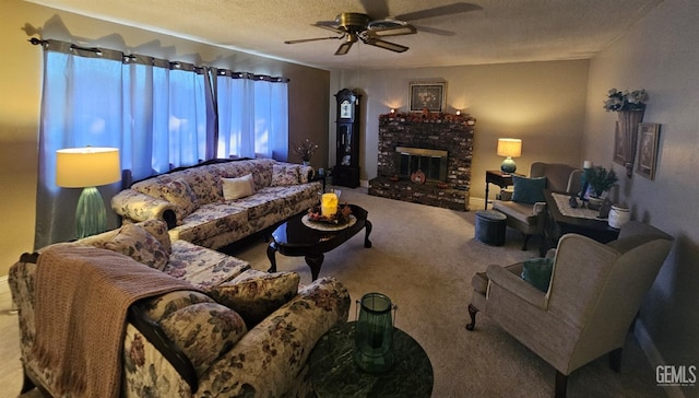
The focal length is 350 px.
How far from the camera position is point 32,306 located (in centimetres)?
171

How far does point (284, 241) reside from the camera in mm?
3047

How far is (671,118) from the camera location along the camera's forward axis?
2318 millimetres

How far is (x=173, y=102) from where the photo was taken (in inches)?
167

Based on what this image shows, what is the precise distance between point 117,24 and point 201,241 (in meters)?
2.40

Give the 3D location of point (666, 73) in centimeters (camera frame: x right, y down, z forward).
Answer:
(223, -88, 246)

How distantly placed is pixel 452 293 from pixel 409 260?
742mm

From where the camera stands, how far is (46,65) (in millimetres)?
3062

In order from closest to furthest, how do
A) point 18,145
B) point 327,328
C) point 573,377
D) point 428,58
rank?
point 327,328 < point 573,377 < point 18,145 < point 428,58

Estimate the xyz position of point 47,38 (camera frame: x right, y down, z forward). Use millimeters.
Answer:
(-2663, -1411, 3082)

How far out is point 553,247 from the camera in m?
3.21

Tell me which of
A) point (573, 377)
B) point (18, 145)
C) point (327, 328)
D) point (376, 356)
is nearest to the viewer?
point (376, 356)

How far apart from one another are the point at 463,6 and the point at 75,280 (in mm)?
3000

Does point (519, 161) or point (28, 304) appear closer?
point (28, 304)

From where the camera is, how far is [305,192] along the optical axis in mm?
4848

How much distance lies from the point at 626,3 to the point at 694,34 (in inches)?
28.4

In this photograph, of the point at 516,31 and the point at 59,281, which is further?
the point at 516,31

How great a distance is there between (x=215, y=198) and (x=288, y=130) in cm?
244

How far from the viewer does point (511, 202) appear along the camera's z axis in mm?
4539

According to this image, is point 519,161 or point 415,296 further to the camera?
point 519,161

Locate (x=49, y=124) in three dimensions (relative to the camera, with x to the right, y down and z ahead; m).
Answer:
(-2.69, -0.67, 3.14)

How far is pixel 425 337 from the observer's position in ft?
8.26

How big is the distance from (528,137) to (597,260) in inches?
177
